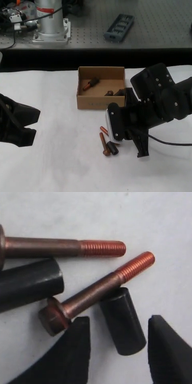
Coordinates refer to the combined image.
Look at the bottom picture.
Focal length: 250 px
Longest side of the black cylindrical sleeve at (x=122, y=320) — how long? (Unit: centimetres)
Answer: 3.5cm
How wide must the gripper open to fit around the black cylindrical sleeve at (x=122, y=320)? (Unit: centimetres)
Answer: 1.7cm
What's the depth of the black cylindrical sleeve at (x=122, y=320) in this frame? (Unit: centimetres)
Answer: 13.1cm
